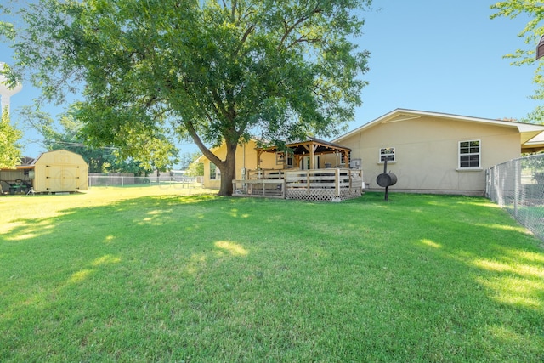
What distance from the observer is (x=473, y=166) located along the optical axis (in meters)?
12.3

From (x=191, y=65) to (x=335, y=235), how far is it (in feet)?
26.6

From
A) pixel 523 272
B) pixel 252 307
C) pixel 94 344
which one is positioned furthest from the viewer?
pixel 523 272

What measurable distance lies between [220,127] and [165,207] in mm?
4164

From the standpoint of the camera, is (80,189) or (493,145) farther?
(80,189)

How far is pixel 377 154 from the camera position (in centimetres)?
1491

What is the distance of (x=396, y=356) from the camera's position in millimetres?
1538

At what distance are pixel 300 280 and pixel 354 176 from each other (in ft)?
33.1

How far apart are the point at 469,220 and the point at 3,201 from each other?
705 inches

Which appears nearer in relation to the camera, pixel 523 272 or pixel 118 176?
pixel 523 272

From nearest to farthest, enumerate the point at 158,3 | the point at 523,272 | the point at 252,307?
the point at 252,307 → the point at 523,272 → the point at 158,3

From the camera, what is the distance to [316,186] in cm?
1090

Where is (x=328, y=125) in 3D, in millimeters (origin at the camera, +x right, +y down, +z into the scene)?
(2934, -2912, 12719)

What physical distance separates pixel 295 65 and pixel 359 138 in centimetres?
766

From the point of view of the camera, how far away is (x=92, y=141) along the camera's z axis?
1008 centimetres

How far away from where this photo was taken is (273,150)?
1395 cm

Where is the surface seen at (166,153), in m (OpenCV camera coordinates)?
(-6.66, -1.76, 15.41)

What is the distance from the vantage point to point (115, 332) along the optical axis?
69.3 inches

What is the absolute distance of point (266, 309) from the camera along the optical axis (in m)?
2.06

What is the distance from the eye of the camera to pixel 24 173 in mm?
16750

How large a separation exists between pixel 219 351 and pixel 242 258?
173 centimetres

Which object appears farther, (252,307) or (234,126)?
(234,126)

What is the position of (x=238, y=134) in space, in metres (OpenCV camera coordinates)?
(-1.56, -2.18, 11.41)
